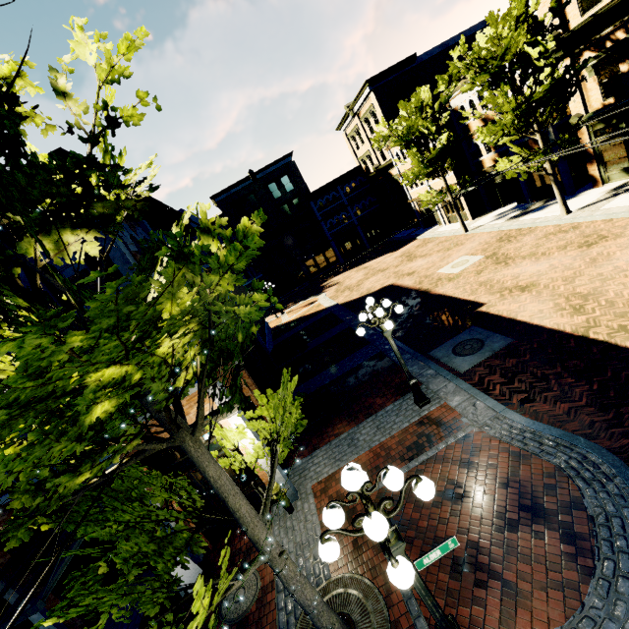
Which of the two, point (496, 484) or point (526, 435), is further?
point (526, 435)

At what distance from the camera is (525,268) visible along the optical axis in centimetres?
1408

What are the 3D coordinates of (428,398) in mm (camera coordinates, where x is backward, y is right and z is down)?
(-9289, 3353, 2482)

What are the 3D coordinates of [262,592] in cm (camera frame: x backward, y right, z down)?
(-678, -111, 598)

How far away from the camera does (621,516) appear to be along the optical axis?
16.2 ft

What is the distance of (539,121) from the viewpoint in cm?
1605

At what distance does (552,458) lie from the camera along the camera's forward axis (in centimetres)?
624

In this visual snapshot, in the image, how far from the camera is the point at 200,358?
12.4ft

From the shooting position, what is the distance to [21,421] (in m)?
2.29

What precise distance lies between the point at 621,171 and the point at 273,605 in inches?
953

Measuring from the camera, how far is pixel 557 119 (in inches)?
598

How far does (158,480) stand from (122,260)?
14.7 feet

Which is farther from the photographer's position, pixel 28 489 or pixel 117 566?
pixel 117 566

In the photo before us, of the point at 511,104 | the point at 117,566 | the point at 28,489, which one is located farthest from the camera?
the point at 511,104

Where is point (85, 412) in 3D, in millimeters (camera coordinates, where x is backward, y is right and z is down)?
(-2625, -1915, 816)

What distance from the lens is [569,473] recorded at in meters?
5.86

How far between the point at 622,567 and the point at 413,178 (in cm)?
2256

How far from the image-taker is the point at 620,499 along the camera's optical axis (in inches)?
202

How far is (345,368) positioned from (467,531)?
8.59 metres

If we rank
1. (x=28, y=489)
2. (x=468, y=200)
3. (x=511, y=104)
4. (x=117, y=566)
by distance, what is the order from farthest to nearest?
(x=468, y=200), (x=511, y=104), (x=117, y=566), (x=28, y=489)

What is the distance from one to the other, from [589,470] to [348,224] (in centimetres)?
3861

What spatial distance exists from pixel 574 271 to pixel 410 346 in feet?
21.7

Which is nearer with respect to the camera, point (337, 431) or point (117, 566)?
point (117, 566)
